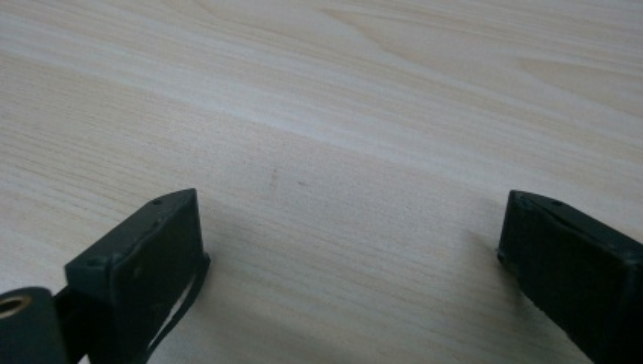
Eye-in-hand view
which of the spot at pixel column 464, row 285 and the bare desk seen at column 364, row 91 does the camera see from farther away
The bare desk seen at column 364, row 91.

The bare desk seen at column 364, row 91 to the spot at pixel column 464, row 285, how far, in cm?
Around 7.8 centimetres.

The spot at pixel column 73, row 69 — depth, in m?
Around 0.135 metres.

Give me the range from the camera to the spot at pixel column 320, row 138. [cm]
Around 12.0 centimetres.

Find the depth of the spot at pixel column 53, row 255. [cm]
Around 10.1 centimetres.

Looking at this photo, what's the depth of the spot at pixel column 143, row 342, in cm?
Around 6.3 centimetres.

